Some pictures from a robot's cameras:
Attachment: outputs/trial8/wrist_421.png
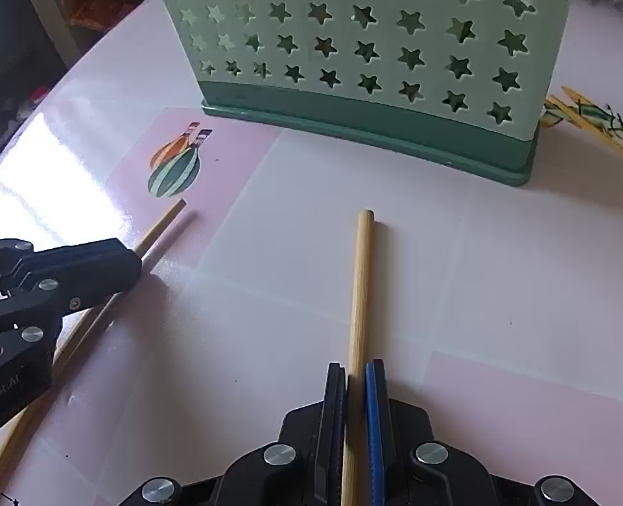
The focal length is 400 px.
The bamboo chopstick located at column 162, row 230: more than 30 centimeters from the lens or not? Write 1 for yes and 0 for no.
0
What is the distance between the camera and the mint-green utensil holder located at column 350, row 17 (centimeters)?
approx. 13.2 centimeters
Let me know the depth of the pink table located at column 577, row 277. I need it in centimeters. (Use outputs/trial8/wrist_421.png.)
approx. 12.8 centimeters
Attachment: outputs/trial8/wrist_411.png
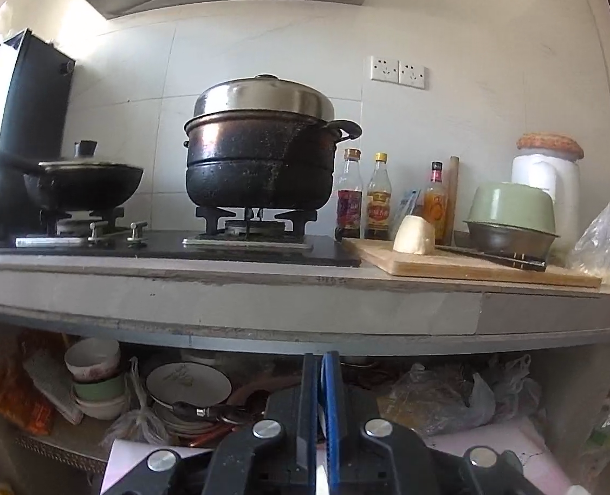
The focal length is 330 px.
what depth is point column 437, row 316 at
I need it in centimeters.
approx. 38.0 centimeters
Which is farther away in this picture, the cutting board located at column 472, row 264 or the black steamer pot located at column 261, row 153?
the black steamer pot
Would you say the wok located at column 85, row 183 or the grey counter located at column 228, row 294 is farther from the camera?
the wok
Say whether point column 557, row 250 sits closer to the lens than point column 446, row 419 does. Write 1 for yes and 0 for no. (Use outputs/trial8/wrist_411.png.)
0
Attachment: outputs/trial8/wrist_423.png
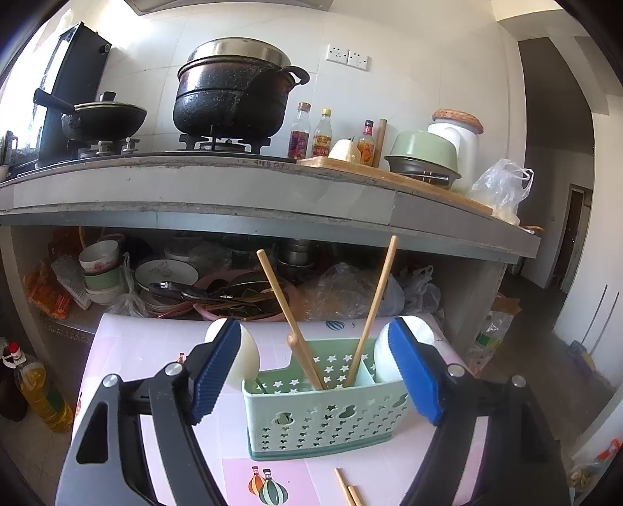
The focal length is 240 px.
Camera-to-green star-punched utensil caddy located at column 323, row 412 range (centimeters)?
approx. 17.8 centimeters
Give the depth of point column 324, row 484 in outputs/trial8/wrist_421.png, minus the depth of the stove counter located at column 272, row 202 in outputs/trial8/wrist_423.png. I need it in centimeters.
-24.6 centimeters
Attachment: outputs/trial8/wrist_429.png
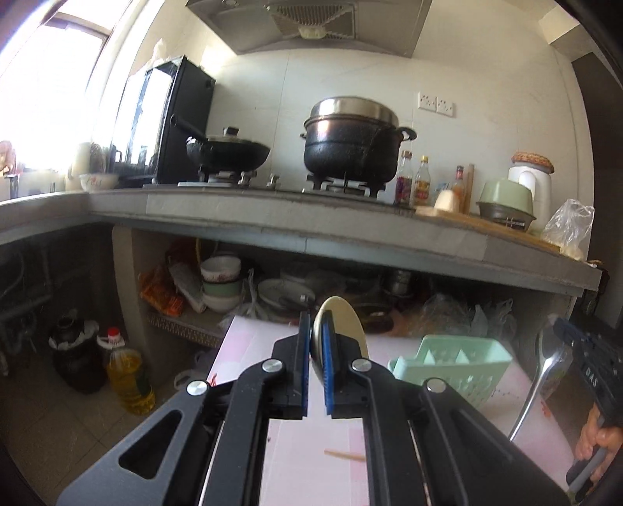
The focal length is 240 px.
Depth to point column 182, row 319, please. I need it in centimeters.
approx. 69.9 centimeters
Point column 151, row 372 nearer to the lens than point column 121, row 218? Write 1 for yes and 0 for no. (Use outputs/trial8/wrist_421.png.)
1
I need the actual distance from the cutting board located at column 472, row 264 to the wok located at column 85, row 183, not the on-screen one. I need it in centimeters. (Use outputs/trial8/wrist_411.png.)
approx. 69.3 centimeters
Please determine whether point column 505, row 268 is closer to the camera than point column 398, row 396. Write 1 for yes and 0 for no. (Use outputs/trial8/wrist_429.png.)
0
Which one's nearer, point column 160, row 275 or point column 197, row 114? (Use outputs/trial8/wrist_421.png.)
point column 160, row 275
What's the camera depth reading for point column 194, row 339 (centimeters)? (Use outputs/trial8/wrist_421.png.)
approx. 14.5 centimeters
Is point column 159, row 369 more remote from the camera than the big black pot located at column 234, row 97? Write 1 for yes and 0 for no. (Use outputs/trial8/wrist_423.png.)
0
